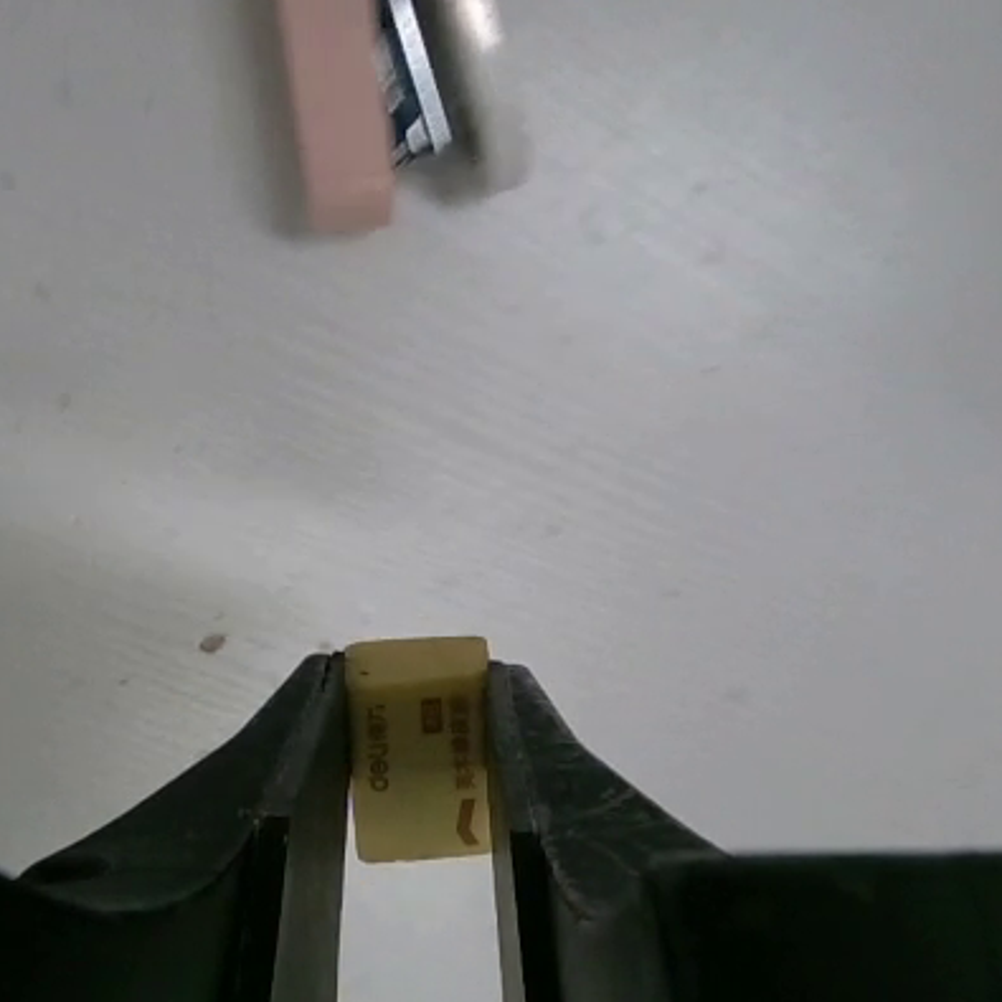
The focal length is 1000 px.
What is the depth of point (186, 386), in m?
0.20
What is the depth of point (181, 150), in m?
0.19
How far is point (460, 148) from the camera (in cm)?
19.4
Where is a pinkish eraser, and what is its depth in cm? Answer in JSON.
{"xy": [351, 123], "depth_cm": 17.3}
